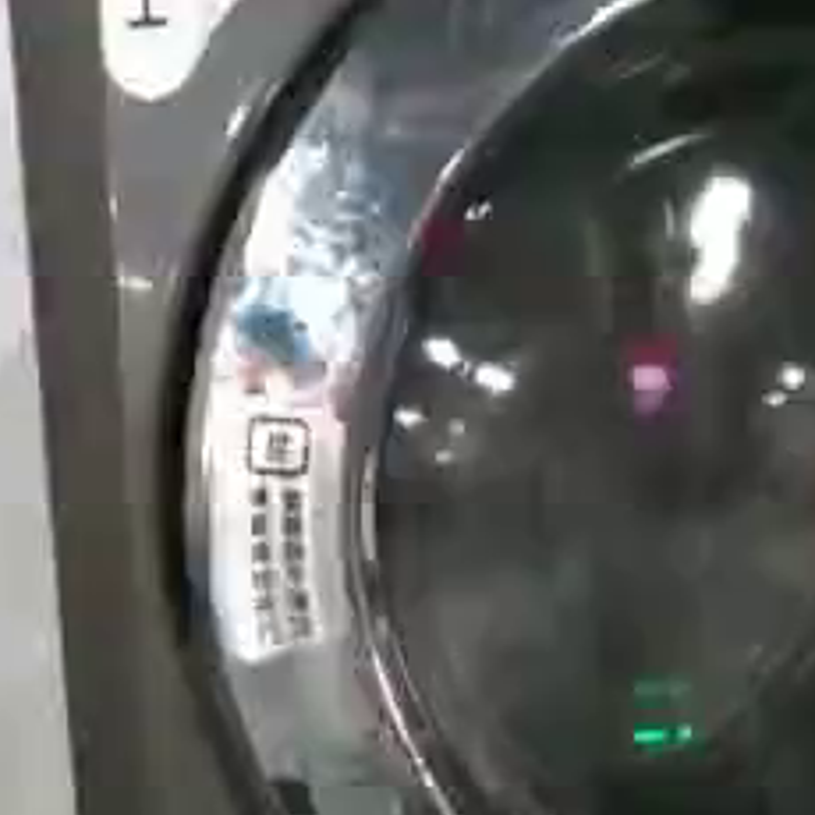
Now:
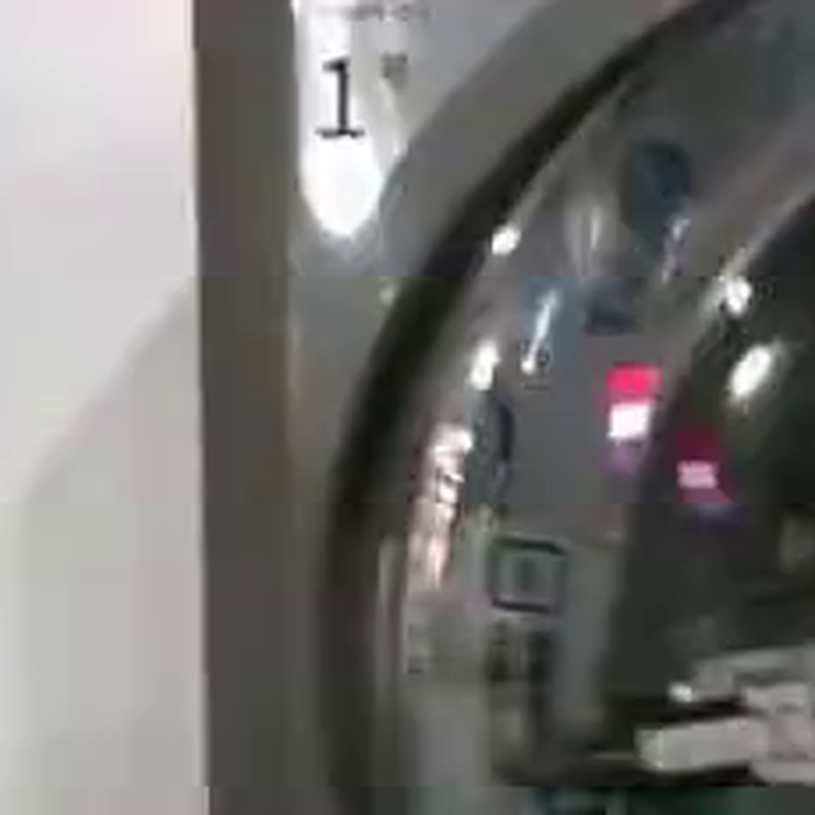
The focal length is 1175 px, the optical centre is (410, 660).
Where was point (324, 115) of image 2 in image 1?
[129, 8]
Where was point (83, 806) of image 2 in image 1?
[24, 748]
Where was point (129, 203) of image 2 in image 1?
hidden
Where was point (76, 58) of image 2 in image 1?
out of view
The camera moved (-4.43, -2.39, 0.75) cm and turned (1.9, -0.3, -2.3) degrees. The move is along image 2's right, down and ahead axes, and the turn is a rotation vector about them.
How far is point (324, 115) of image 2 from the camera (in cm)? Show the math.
Same point in image 1: (129, 8)
Lens distortion: small
Corrected for the turn = (129, 8) rotated by (-1.9, 0.3, 2.3) degrees = (166, 48)
Disparity in x = 166 − 324 = -158 px
Pixels from centre = 166 − 410 = -244 px
Depth = (focal length × move right − pixels from centre × move ahead) ÷ disparity = (1175 × (-4.43) − (-244) × 0.75) ÷ (-158) = (-5205.25 − (-183)) ÷ (-158) = -5022.25 ÷ (-158) = 31.8 cm
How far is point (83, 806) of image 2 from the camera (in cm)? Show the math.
Same point in image 1: (24, 748)
Lens distortion: small
Corrected for the turn = (24, 748) rotated by (-1.9, 0.3, 2.3) degrees = (26, 772)
Disparity in x = 26 − 83 = -57 px
Pixels from centre = 26 − 410 = -384 px
Depth = (focal length × move right − pixels from centre × move ahead) ÷ disparity = (1175 × (-4.43) − (-384) × 0.75) ÷ (-57) = (-5205.25 − (-288)) ÷ (-57) = -4917.25 ÷ (-57) = 86.3 cm
